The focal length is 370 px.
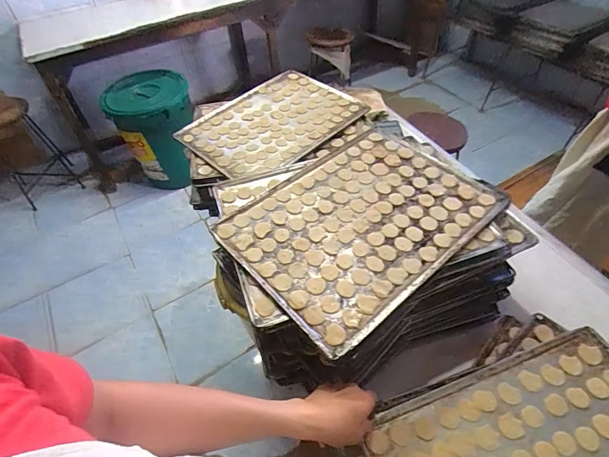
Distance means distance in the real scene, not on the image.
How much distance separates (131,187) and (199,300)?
42.74 inches

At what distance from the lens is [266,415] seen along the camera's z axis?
0.45 meters

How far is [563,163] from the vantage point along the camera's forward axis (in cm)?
118.0

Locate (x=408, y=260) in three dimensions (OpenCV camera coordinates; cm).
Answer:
(17.0, 5.3, 61.4)

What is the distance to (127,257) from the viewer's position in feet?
6.53

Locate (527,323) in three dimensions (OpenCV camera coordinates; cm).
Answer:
(40.4, 17.2, 68.0)

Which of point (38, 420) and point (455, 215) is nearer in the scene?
point (38, 420)

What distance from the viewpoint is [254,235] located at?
65.2cm

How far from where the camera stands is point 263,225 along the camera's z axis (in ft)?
2.19

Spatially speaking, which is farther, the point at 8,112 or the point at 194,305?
the point at 8,112

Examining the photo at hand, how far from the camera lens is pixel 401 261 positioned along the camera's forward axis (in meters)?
0.61

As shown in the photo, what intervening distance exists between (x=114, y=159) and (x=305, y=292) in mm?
2170

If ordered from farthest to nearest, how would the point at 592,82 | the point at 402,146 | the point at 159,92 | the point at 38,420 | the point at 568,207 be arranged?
the point at 592,82
the point at 159,92
the point at 568,207
the point at 402,146
the point at 38,420

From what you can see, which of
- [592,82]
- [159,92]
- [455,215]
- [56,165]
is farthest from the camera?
[56,165]

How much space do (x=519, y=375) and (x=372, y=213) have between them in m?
0.36

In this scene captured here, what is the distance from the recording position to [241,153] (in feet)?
3.15

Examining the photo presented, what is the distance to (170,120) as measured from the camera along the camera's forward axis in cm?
196.6

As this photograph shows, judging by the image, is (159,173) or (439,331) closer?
(439,331)

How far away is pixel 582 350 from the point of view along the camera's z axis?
63.4 cm

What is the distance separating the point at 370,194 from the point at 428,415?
0.39 m

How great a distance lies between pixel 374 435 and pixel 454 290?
0.882 feet

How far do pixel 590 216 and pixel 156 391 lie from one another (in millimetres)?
1315

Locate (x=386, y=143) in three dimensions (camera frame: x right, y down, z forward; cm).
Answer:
(17.8, -18.6, 81.6)
